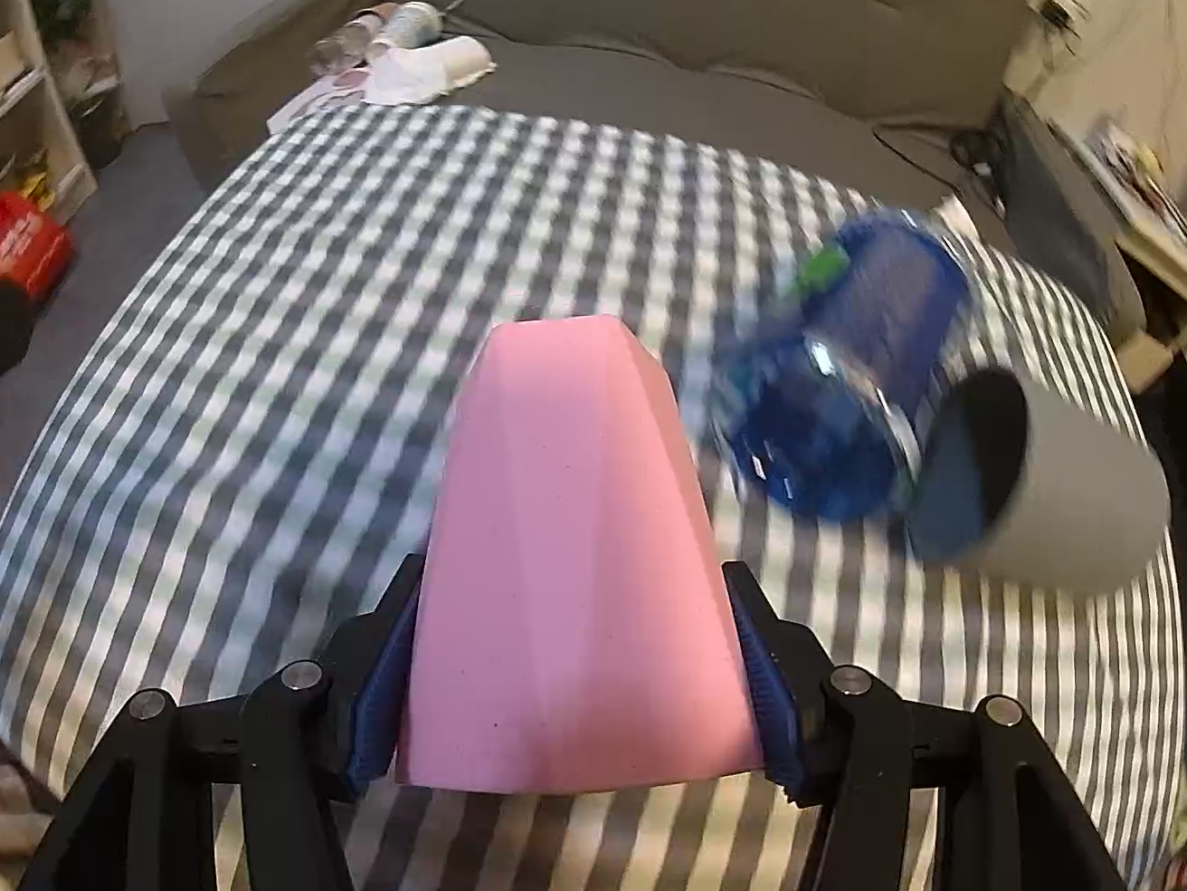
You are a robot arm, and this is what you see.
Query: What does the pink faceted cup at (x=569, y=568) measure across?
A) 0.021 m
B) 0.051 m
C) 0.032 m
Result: B) 0.051 m
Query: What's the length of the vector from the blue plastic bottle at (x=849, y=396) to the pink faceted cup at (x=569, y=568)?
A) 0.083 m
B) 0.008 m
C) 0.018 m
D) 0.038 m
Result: A) 0.083 m
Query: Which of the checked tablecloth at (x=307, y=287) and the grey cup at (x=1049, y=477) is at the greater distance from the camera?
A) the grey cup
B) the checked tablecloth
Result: B) the checked tablecloth
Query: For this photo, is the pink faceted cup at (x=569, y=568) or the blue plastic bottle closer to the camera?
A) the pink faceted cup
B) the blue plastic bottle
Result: A) the pink faceted cup
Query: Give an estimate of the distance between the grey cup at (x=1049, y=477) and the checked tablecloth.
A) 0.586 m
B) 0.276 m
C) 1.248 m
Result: B) 0.276 m
